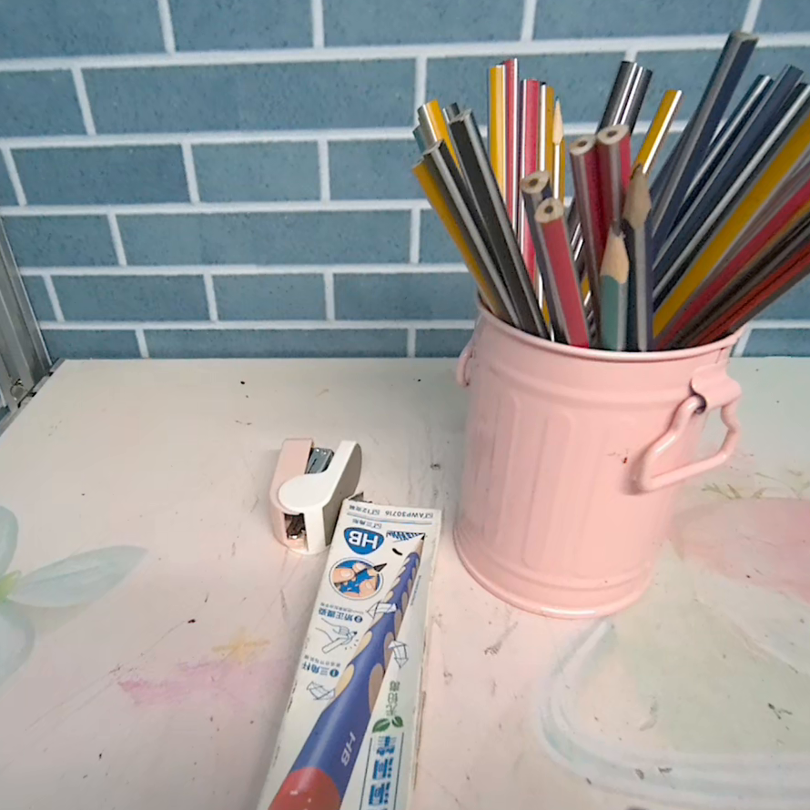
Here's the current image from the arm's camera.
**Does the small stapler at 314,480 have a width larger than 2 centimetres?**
yes

